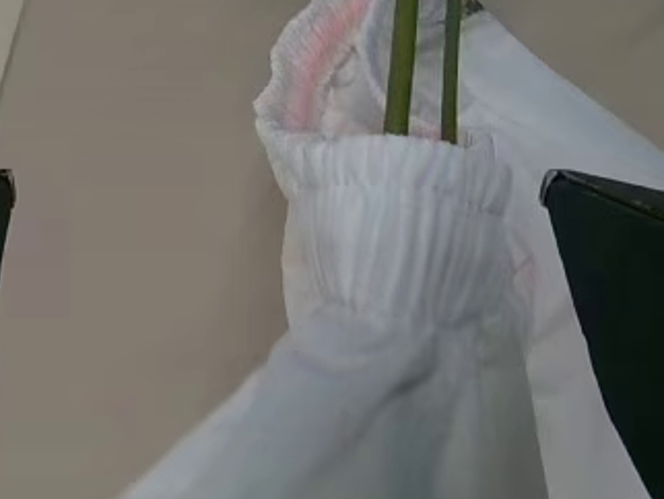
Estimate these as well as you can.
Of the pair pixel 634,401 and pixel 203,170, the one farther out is pixel 203,170.
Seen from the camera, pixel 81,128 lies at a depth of 34 cm.
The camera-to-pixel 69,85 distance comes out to 36 cm.
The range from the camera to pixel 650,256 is 9 cm.
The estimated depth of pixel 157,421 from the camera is 27 cm.
